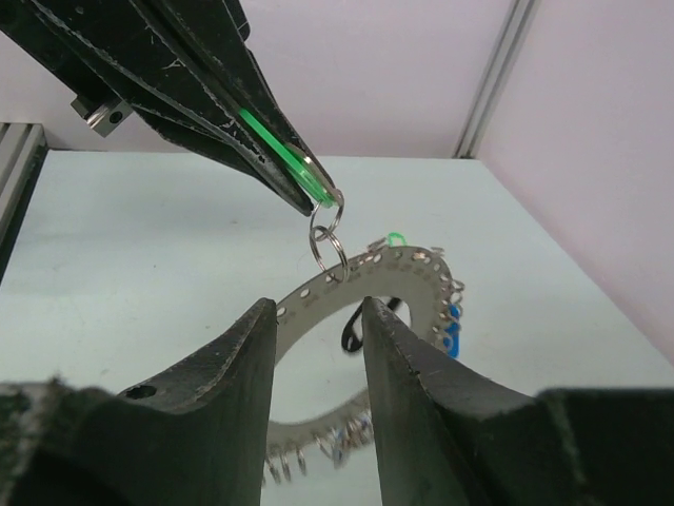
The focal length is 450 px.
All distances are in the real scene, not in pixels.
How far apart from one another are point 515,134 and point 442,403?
30.65 inches

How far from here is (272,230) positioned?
574 mm

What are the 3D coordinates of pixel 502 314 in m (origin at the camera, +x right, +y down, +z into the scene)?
(0.194, 0.072, 0.536)

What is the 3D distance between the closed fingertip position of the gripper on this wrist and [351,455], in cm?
26.8

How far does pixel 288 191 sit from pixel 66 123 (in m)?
0.662

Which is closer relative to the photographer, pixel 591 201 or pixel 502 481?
pixel 502 481

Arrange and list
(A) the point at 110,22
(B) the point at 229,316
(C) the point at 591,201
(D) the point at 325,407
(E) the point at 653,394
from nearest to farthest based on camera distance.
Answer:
(E) the point at 653,394, (A) the point at 110,22, (D) the point at 325,407, (B) the point at 229,316, (C) the point at 591,201

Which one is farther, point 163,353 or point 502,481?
point 163,353

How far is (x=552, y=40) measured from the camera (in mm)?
680

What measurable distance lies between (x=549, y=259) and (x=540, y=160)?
0.560ft

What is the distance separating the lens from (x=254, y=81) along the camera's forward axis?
14.3 cm

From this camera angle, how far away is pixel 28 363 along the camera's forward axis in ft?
1.232

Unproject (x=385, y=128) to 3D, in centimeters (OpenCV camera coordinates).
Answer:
(8.7, -22.4, 81.7)

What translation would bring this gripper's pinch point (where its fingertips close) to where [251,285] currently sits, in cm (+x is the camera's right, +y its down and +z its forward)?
(-8.8, 1.8, 34.5)

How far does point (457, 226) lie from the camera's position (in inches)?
25.88

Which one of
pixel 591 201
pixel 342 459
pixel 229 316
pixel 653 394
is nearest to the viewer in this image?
pixel 653 394

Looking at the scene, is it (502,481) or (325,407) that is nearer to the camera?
(502,481)

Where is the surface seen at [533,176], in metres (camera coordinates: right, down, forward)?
(0.310, -0.121, 0.726)

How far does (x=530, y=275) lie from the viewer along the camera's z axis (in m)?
0.602

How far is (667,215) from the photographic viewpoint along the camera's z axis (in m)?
0.532

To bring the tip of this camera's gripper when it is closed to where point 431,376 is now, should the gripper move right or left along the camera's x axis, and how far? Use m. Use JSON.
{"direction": "right", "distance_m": 0.023}

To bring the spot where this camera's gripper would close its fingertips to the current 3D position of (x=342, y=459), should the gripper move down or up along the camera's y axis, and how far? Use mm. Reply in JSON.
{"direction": "down", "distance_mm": 149}

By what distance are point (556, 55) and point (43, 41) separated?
716mm

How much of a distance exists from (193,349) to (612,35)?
2.088ft

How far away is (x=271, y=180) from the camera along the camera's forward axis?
16.0cm

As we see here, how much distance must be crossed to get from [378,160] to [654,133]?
37.8cm

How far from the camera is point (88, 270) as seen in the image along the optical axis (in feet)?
1.530
